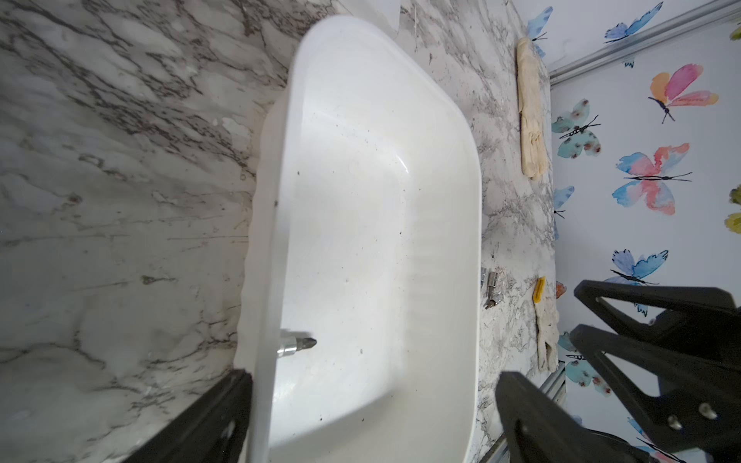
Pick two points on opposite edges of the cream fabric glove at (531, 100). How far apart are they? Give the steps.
True size ≈ 26.7 cm
Edge pixels: (528, 37), (536, 181)
Size in pixels = √((536 - 528)² + (181 - 37)²) = 144 px
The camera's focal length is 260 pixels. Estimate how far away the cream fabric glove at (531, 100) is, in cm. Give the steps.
Depth = focal length × true size / size in pixels = 260 × 26.7 / 144 = 48.2 cm
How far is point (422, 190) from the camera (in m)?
0.230
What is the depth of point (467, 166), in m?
0.189
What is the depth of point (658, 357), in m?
0.146
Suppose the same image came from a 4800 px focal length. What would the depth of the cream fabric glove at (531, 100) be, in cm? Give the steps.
Depth = focal length × true size / size in pixels = 4800 × 26.7 / 144 = 890.0 cm
